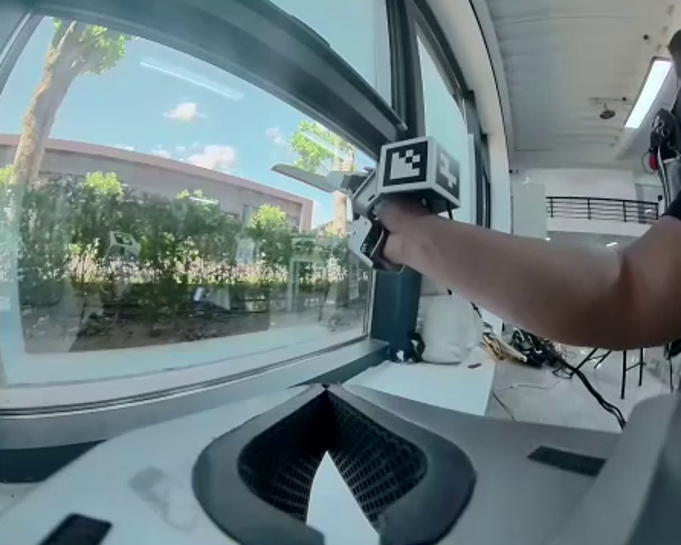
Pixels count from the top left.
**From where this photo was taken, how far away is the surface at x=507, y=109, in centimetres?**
Looks like 223.0 cm.

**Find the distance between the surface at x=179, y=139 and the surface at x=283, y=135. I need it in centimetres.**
The distance is about 21.7 cm.

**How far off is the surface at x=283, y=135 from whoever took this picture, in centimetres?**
Roughly 43.9 cm from the viewpoint.

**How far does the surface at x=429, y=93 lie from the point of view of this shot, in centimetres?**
Roughly 105.1 cm.

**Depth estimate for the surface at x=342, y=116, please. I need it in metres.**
Roughly 0.485 m.

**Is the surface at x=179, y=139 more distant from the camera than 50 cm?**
no

